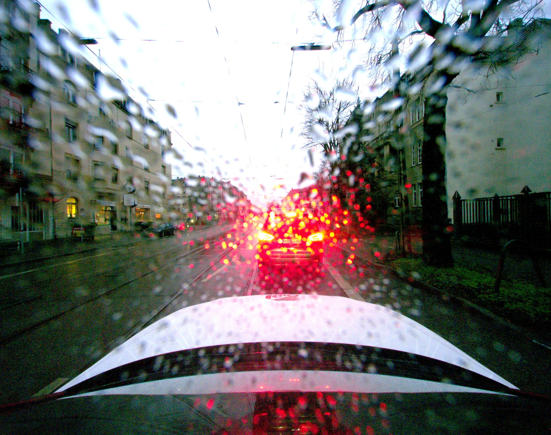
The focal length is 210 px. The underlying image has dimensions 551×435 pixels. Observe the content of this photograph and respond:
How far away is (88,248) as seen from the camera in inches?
481

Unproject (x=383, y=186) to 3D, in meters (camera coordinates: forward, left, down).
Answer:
(22.02, -11.16, -3.16)

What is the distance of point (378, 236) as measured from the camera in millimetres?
14220

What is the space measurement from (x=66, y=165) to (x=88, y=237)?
7368 mm

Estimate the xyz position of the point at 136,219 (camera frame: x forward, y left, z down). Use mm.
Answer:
(28676, 19925, 499)

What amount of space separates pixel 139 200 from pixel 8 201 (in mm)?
14646

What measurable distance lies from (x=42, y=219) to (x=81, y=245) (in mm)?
6441

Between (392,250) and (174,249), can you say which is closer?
(392,250)

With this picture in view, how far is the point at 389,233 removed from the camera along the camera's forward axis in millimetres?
15625

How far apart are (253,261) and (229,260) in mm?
2557

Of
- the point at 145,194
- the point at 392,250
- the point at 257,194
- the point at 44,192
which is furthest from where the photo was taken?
the point at 257,194

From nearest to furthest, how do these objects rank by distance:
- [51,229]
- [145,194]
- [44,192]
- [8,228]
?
[8,228] → [44,192] → [51,229] → [145,194]

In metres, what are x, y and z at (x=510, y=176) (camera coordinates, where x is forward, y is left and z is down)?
(17.25, -19.37, -3.30)

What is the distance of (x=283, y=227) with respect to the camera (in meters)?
5.33

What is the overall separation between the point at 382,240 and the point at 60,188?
25365 millimetres

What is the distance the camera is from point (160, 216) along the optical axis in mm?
34470

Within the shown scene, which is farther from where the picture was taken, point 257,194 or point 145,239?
point 257,194

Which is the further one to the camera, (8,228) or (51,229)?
(51,229)

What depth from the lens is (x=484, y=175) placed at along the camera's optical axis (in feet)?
56.8

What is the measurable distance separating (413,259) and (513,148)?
20084 mm

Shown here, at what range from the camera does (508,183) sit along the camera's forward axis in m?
17.4

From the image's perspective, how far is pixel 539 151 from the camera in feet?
50.5

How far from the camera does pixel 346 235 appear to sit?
14.1 m
